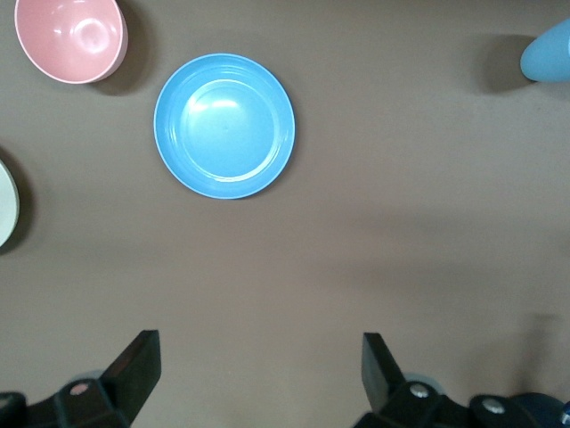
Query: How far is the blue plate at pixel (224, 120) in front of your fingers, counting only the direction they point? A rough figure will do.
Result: about 35cm
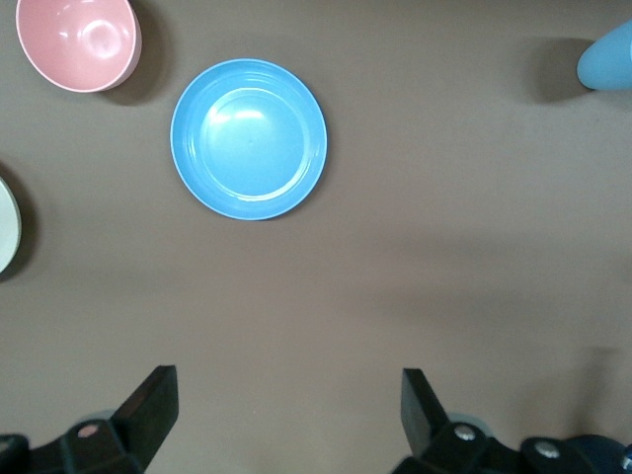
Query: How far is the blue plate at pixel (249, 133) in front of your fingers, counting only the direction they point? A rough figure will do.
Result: about 35cm
